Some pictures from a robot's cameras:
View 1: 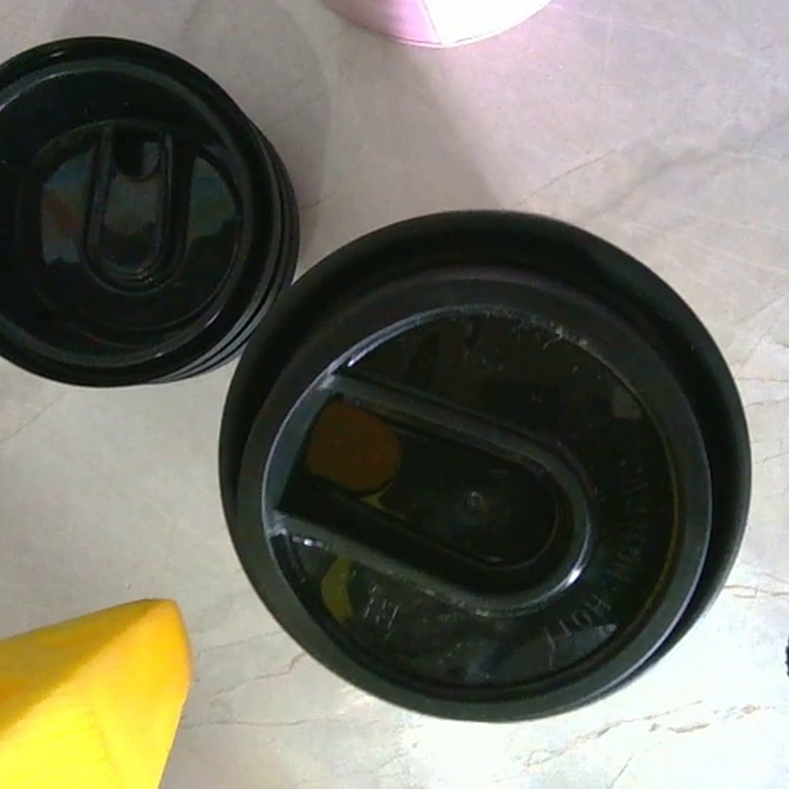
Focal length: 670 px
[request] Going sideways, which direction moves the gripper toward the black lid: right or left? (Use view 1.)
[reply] left
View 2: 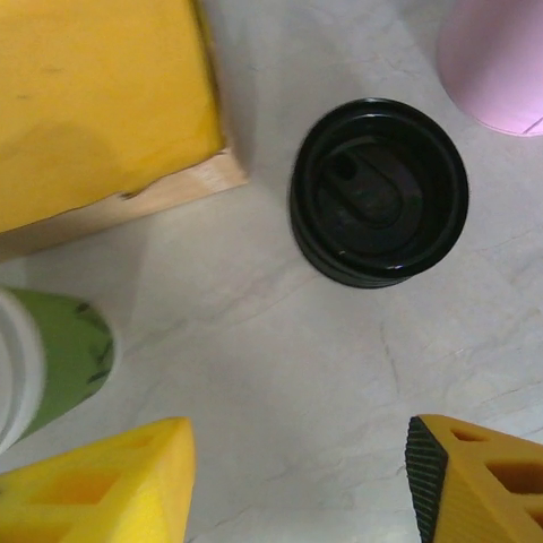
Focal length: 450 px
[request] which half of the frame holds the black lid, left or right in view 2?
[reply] right
